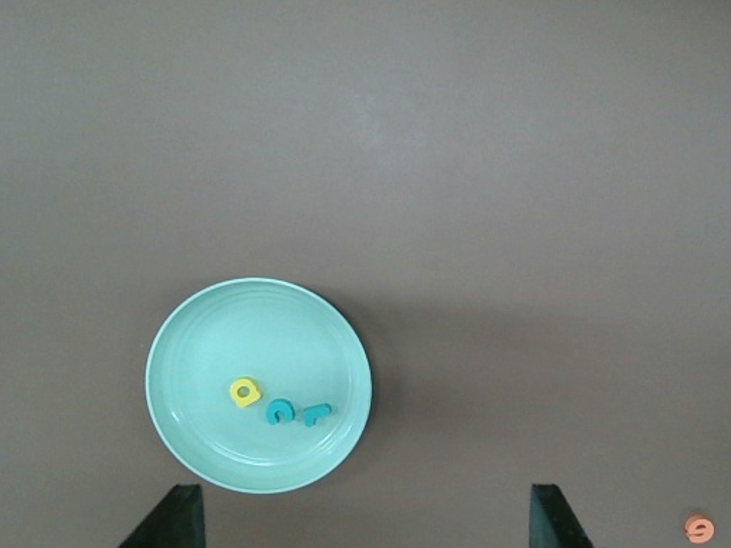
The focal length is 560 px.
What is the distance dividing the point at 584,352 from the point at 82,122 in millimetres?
491

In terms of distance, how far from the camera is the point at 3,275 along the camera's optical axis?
0.516 m

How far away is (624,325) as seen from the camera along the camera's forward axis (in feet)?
1.624

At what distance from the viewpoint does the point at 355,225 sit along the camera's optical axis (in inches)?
19.53

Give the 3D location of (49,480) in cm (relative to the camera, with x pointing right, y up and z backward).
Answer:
(-30.0, -19.6, -54.0)

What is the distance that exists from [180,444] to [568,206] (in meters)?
0.408

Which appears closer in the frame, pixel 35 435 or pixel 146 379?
pixel 146 379

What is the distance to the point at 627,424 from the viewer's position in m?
0.507

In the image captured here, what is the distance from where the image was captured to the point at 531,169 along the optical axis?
0.482 meters

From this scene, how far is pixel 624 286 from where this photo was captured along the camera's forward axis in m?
0.491

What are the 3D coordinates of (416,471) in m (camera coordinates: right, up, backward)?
(0.049, -0.189, -0.523)

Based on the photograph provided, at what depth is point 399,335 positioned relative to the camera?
0.507 metres

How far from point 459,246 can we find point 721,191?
241 millimetres

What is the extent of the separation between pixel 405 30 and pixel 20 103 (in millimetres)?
335

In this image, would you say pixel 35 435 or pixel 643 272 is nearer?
pixel 643 272

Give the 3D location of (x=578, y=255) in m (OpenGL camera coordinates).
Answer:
(0.193, 0.017, -0.489)

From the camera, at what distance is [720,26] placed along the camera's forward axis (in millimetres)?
458

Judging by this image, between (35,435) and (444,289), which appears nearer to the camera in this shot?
(444,289)

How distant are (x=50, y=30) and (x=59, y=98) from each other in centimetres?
5.4

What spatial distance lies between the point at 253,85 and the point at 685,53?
37.3 centimetres

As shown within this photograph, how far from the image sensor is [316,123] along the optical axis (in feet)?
1.594
